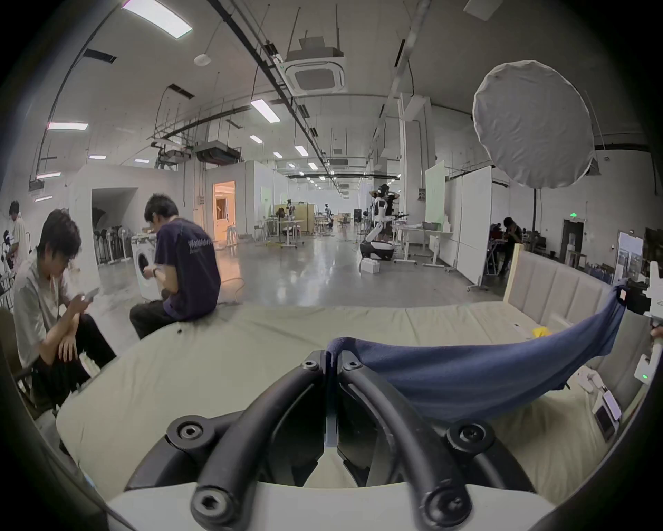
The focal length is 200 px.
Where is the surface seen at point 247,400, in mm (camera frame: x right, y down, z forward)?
(-236, 376, 436)

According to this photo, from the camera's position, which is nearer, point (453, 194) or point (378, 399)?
point (378, 399)

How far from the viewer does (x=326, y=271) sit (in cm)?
333.8

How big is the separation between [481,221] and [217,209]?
25.632 ft

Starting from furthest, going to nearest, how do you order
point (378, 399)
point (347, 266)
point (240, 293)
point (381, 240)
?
1. point (381, 240)
2. point (347, 266)
3. point (240, 293)
4. point (378, 399)

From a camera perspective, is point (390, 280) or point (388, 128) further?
point (388, 128)

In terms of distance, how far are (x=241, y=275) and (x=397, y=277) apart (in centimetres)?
258.4

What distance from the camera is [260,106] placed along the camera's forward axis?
10.241 feet

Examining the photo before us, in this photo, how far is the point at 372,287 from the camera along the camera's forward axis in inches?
103.85

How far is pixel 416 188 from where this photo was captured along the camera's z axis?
201.42 inches

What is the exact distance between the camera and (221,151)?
5113 mm

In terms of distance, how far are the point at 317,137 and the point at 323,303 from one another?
6991mm

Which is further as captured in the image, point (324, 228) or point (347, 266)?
point (324, 228)

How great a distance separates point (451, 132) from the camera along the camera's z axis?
4.986m

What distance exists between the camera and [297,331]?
80.5 centimetres

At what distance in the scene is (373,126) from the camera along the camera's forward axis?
5860 mm

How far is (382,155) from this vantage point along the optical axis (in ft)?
20.335

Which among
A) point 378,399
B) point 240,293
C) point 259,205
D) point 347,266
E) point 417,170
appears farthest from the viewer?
point 259,205

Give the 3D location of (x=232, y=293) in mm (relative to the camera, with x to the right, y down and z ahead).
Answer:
(-1310, 365, 2384)

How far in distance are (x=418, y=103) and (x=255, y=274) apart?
469.3 centimetres

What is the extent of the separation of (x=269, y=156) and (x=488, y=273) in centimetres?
802.9

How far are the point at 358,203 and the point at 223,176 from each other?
509.4 cm

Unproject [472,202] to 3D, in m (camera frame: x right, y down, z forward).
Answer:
(2.236, -1.005, 2.498)
